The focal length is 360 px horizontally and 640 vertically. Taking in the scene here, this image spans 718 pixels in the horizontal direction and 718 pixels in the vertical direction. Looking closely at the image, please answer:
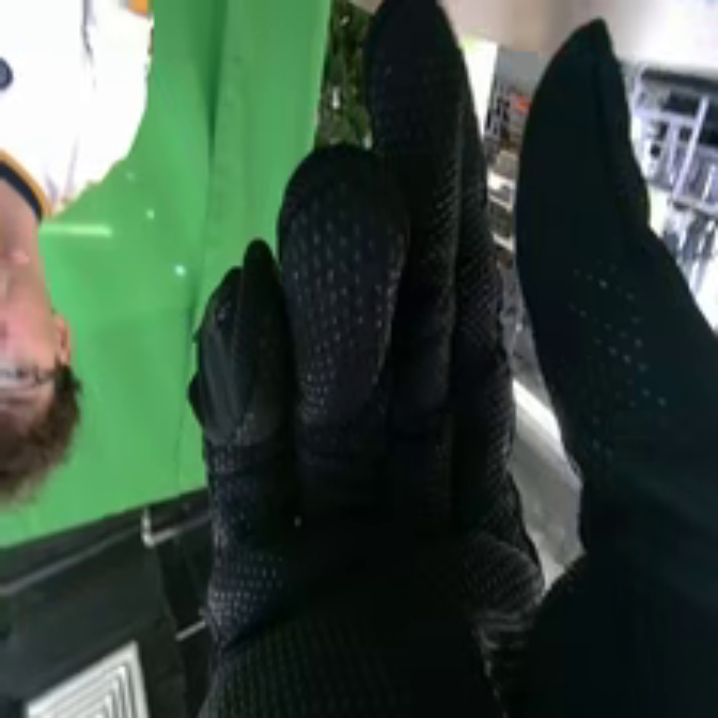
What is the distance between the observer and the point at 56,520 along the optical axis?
4.209 feet
